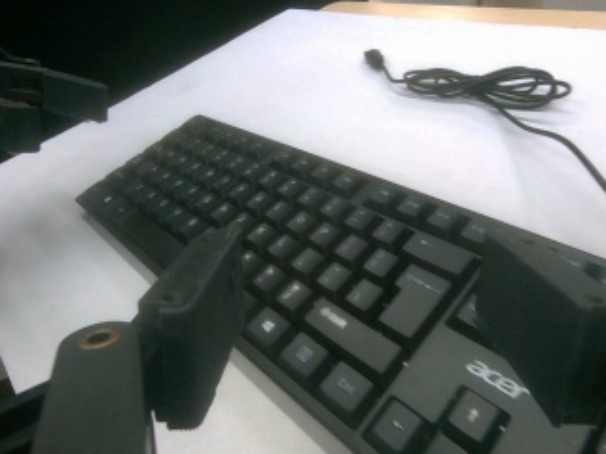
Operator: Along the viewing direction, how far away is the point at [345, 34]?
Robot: 0.482 meters.
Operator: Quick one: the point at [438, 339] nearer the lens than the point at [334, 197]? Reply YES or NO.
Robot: YES.
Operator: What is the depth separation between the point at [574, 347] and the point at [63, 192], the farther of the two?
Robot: 0.306 meters.
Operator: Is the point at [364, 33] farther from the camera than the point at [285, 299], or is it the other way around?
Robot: The point at [364, 33].
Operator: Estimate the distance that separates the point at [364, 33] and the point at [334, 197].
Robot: 0.315 meters.
